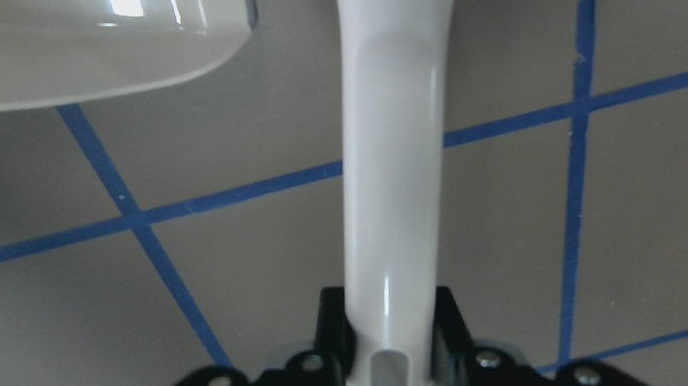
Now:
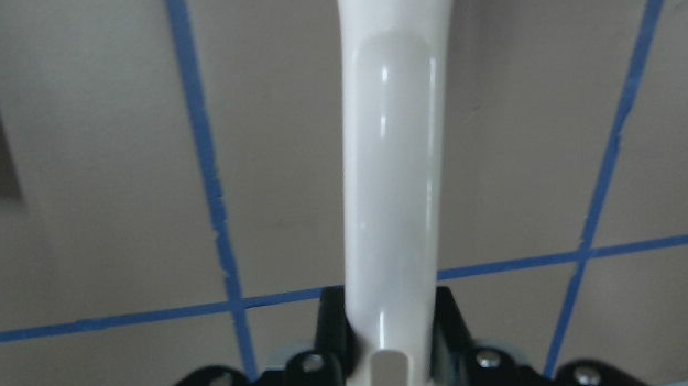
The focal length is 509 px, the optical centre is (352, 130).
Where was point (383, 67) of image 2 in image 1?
moved
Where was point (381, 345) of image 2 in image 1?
moved
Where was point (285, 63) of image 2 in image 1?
out of view
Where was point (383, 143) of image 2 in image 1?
moved
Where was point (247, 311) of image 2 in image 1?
[590, 116]
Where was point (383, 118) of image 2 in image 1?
moved
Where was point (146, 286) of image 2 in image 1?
[479, 86]
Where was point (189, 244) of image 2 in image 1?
[544, 12]
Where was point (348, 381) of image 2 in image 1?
moved
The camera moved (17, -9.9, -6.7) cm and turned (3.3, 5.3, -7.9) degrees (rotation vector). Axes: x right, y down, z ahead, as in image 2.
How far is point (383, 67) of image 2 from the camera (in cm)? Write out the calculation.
In image 1: it moved, so can't triangulate
Depth by eye ≈ 12.6 cm
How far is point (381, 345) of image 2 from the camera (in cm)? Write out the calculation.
In image 1: it moved, so can't triangulate
Depth by eye ≈ 13.7 cm
